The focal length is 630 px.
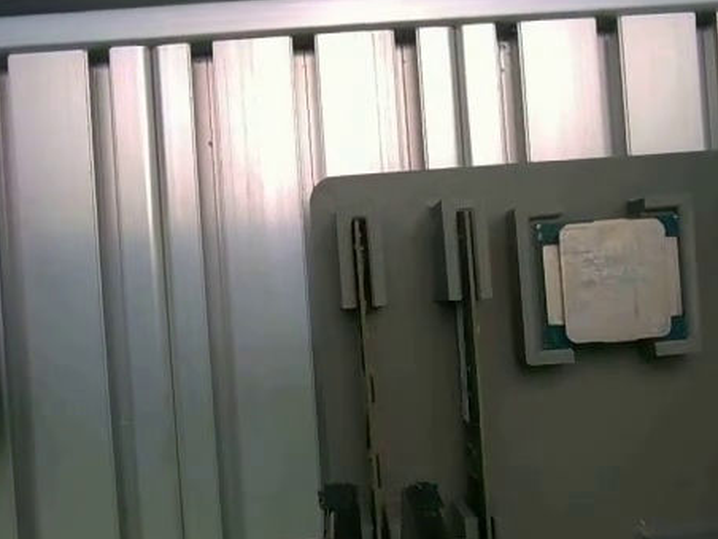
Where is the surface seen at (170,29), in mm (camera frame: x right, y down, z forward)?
(-74, -94, 246)

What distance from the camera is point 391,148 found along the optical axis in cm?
24.7

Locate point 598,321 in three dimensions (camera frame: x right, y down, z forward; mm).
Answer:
(85, 19, 225)

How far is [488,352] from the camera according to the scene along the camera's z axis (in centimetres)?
23.5

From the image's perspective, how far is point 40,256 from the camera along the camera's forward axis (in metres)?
0.24

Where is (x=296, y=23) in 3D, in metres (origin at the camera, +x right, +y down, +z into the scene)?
(-0.025, -0.097, 0.249)

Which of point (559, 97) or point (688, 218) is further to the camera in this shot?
point (559, 97)

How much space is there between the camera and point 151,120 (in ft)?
0.80

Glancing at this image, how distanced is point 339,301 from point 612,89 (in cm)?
13.7

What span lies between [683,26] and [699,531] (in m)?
0.20

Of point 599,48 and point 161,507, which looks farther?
point 599,48

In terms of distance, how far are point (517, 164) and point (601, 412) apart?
0.10 m

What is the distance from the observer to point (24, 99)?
0.24m

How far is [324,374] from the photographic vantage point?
0.776 feet

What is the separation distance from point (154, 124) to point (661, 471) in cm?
23.6

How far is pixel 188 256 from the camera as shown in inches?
9.49

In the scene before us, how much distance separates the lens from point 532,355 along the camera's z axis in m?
0.23

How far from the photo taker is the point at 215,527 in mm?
235

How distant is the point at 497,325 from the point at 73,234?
16.6cm

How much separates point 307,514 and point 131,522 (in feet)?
0.23
